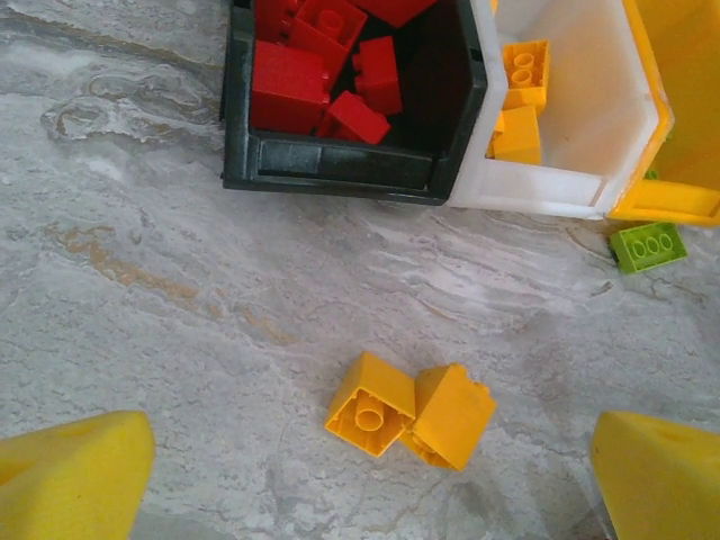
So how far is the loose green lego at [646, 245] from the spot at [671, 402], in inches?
4.4 in
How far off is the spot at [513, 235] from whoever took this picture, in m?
0.296 m
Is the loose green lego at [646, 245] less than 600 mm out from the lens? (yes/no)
Yes
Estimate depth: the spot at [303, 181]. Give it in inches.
8.4 in
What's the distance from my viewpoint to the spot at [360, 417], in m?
0.209 m
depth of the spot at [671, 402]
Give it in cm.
30.4 cm
